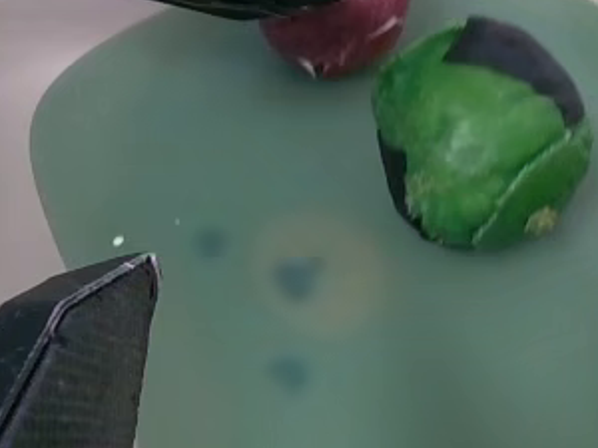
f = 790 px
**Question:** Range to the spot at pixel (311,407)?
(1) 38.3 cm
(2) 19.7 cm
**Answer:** 2

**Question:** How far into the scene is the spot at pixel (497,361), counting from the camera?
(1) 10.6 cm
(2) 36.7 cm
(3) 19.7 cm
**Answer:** 3

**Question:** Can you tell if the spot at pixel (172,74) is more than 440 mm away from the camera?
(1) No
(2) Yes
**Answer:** 1

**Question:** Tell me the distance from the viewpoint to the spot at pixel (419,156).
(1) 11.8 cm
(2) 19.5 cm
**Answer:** 2

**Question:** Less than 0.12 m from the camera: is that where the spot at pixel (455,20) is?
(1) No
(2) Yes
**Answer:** 1

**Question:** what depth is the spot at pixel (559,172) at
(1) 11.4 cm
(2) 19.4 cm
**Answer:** 2

